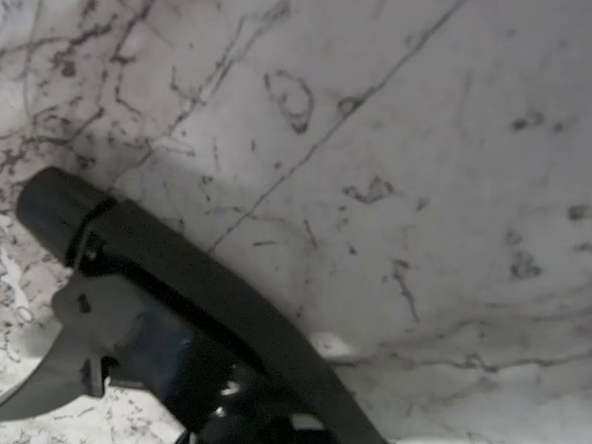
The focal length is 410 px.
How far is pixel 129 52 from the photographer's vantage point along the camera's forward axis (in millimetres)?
68

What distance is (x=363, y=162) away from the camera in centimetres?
7.1

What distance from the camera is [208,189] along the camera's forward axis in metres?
0.08

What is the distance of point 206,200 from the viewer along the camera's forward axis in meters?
0.08

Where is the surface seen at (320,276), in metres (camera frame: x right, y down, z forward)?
(0.004, 0.010, 0.081)

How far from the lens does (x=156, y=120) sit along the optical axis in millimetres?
73

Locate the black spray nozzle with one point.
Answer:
(164,305)

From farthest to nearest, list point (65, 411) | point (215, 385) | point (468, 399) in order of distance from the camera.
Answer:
1. point (65, 411)
2. point (468, 399)
3. point (215, 385)

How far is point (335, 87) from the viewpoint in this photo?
66 millimetres

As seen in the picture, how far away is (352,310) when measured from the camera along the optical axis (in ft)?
0.28

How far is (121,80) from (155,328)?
42 mm

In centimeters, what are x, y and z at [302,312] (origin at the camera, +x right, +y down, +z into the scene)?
(0.1, 1.8, 8.6)

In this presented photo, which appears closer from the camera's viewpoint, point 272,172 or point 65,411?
point 272,172

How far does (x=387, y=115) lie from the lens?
0.07 m

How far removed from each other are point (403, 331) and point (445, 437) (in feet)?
0.09

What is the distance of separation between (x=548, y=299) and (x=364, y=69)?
48 mm

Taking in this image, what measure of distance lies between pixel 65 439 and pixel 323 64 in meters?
0.14
